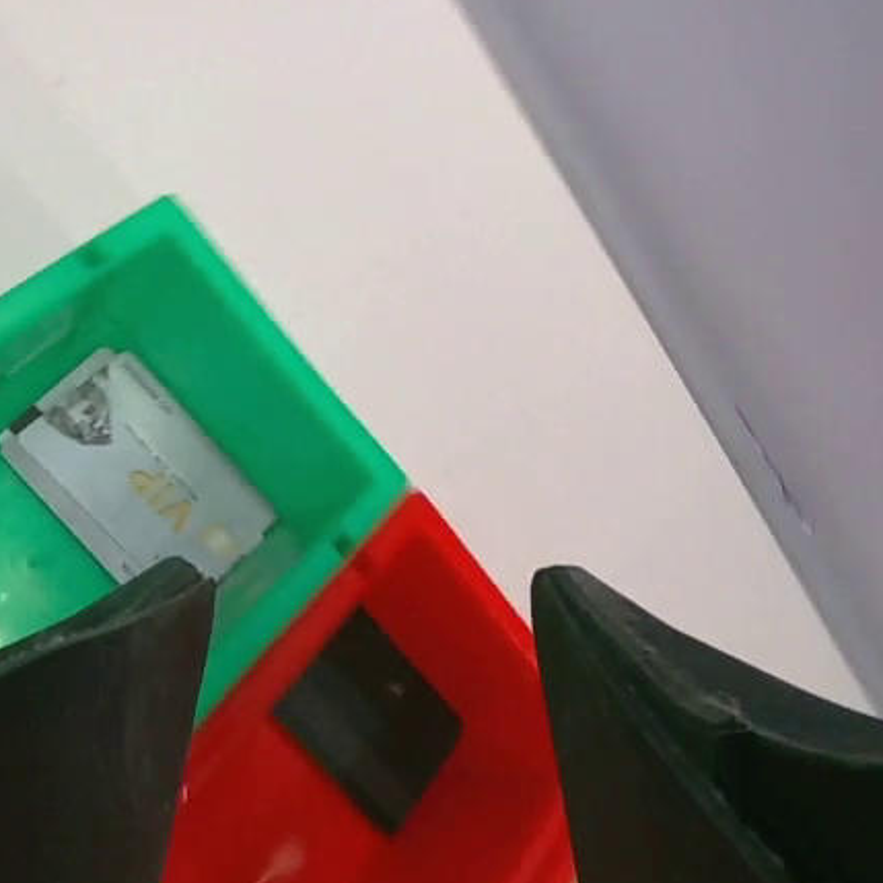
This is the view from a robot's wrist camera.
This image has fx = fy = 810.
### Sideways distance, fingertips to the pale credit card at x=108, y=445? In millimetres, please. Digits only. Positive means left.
+96

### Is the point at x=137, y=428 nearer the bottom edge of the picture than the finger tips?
no

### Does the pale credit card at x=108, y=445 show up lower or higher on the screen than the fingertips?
higher

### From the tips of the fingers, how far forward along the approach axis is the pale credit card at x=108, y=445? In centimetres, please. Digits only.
11.3

